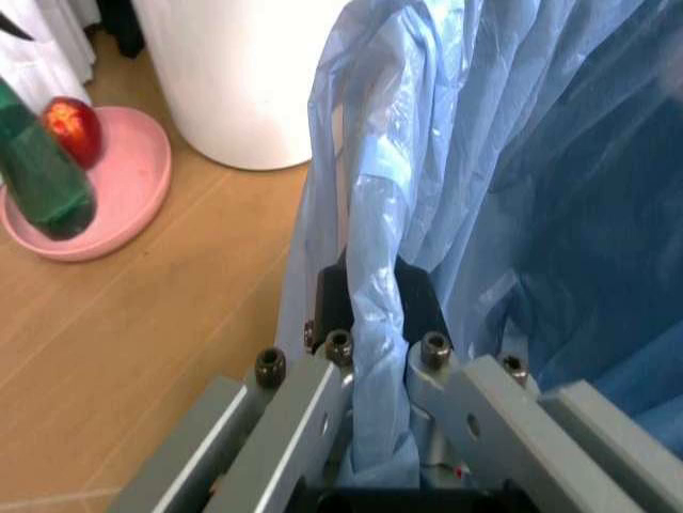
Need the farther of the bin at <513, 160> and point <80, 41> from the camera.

point <80, 41>

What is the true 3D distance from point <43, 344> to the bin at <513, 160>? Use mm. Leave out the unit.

511

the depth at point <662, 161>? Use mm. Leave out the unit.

173

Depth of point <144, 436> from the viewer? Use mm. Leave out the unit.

376

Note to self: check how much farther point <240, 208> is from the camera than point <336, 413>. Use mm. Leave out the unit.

429

